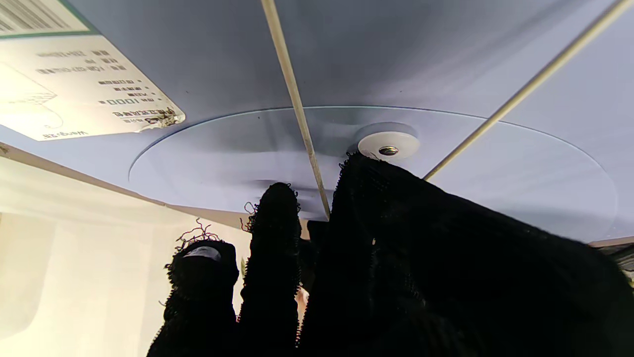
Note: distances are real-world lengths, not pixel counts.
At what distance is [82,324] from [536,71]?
0.48 meters

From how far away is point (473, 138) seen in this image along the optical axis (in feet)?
0.35

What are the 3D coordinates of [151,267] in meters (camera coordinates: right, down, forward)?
(-0.254, 0.144, 0.429)

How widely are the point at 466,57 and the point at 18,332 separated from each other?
1.444 feet

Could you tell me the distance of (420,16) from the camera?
0.06 m

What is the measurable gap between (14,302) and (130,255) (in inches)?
5.20

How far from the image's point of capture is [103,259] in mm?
358

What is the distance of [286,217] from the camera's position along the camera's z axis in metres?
0.11

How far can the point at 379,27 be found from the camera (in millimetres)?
66

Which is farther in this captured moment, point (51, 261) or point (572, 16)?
point (51, 261)

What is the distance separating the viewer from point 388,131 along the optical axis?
108 mm

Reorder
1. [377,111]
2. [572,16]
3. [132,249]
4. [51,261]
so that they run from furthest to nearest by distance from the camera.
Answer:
[132,249]
[51,261]
[377,111]
[572,16]

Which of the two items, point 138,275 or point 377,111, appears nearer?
point 377,111

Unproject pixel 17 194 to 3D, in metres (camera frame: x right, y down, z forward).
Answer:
(-0.309, 0.018, 0.278)

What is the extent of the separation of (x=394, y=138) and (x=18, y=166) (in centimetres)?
38.1

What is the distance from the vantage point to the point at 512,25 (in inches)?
2.42

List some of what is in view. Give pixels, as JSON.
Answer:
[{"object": "thin white string", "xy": [295, 99]}, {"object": "envelope", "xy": [396, 59]}, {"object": "white tie button", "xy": [388, 144]}]

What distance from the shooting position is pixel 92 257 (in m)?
0.35
